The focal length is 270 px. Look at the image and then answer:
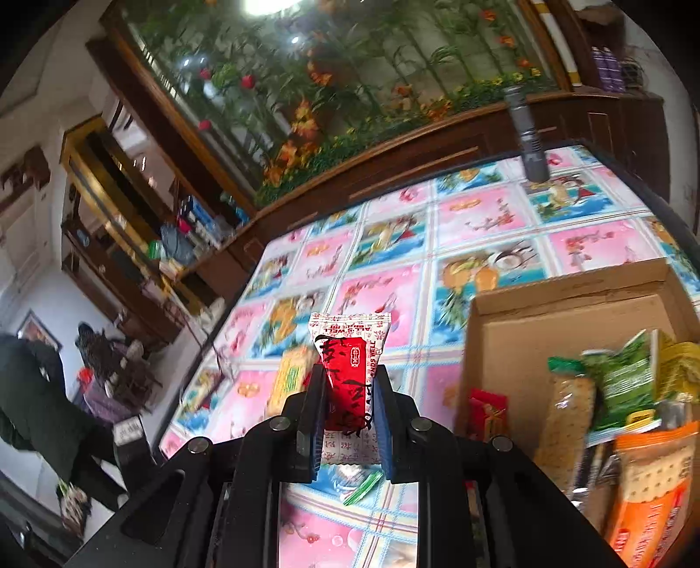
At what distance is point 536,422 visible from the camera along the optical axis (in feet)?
0.44

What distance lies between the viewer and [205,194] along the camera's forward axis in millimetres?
1436

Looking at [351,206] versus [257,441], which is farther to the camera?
[351,206]

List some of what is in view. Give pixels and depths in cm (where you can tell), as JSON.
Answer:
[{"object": "person", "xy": [48, 402]}, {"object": "cardboard box", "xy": [569, 302], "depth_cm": 17.2}]

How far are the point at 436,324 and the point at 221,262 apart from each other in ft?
5.21

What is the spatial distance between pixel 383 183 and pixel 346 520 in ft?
4.13

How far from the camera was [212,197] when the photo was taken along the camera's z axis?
146.7 centimetres

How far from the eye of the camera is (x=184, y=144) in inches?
51.37

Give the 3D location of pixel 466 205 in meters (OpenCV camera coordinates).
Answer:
(0.180, -0.124, 0.380)

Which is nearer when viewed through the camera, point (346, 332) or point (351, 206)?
point (346, 332)

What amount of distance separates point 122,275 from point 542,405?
4254 millimetres

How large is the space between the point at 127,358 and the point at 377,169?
10.724ft

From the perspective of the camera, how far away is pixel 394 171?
115.6 centimetres

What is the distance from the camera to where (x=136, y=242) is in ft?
5.56

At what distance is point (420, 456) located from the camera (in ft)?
0.21

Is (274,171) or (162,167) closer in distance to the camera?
(274,171)

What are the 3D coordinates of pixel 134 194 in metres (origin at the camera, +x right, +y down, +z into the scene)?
(-1.814, -0.803, 1.641)

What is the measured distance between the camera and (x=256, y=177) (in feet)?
4.60
